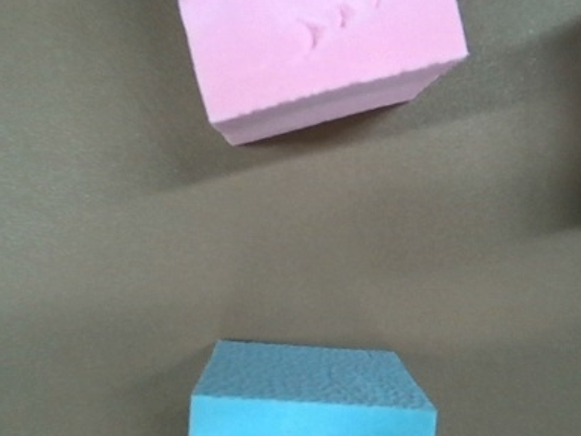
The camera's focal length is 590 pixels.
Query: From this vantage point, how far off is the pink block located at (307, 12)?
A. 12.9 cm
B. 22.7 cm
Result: A
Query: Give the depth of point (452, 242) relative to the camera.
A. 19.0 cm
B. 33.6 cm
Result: A
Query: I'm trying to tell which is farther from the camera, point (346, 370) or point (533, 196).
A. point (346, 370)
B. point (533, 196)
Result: B
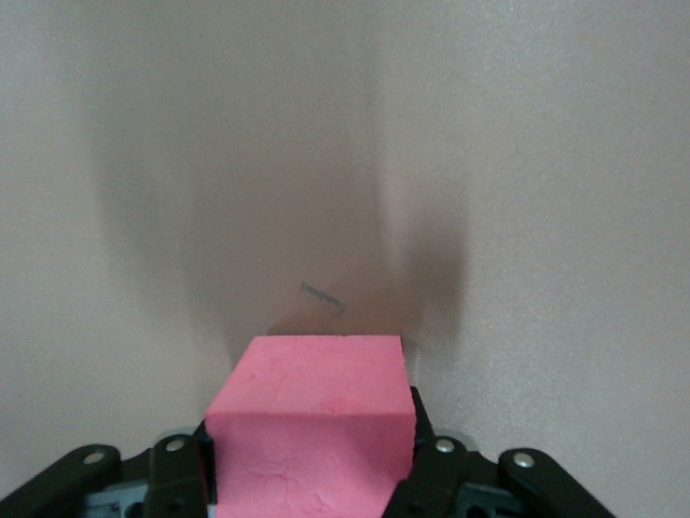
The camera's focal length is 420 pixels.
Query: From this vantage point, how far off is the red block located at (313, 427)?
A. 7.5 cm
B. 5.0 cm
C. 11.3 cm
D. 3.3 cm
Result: C
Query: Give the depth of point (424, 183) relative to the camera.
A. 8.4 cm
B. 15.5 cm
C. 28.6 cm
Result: B
